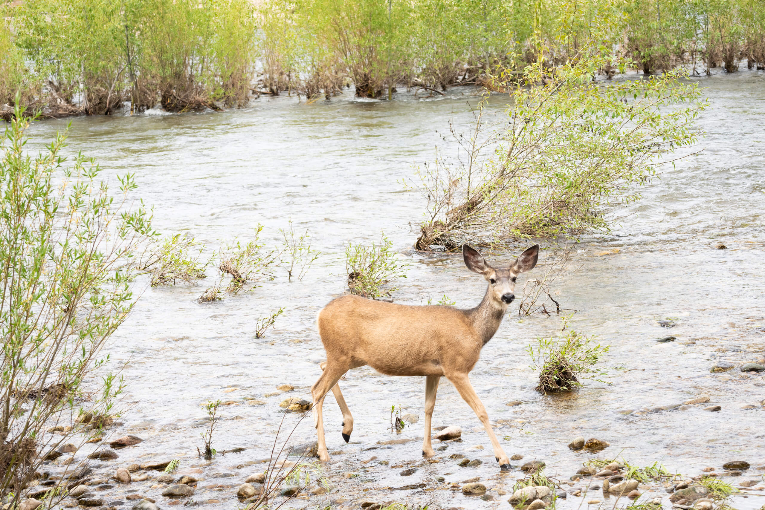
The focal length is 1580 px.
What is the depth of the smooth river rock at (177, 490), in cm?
1046.1
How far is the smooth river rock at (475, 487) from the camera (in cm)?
1024.2
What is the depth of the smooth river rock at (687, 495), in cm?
947.7
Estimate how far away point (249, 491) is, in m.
10.414
